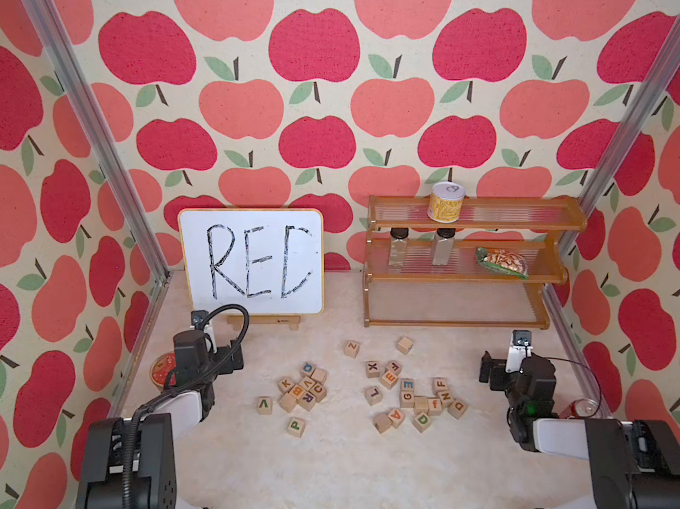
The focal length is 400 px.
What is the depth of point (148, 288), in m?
1.22
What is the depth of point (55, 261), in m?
0.79
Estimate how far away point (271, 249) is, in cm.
98.9
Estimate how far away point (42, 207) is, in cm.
75.3
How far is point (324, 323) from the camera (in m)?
1.10
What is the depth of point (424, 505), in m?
0.81
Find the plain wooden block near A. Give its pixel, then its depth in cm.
(381, 422), 90.9 cm
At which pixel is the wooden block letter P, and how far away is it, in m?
(295, 427), 0.889 m
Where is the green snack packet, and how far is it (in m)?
(507, 262), 0.965 m
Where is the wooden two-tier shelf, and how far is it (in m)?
(502, 239), 1.171 m
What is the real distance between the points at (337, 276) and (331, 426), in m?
0.49
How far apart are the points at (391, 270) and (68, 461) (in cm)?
84.5
